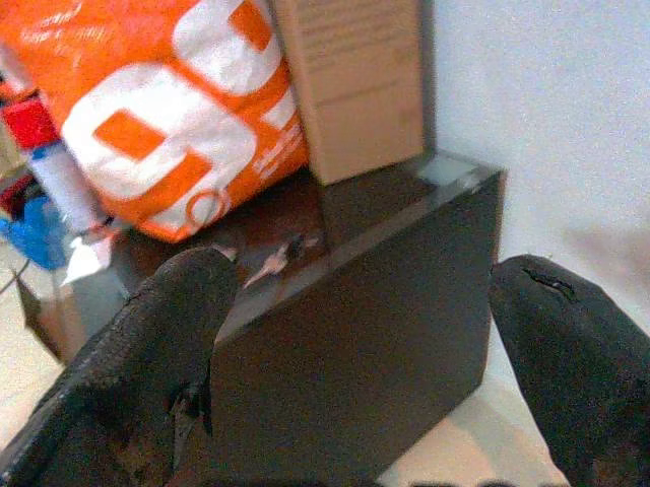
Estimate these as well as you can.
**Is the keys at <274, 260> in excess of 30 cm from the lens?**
Yes

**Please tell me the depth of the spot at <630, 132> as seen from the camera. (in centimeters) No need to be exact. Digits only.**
44

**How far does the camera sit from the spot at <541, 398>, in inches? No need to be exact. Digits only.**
3

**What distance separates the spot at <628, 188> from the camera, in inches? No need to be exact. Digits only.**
18

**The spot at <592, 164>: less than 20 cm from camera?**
No

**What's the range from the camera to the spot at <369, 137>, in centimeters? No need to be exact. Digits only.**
58

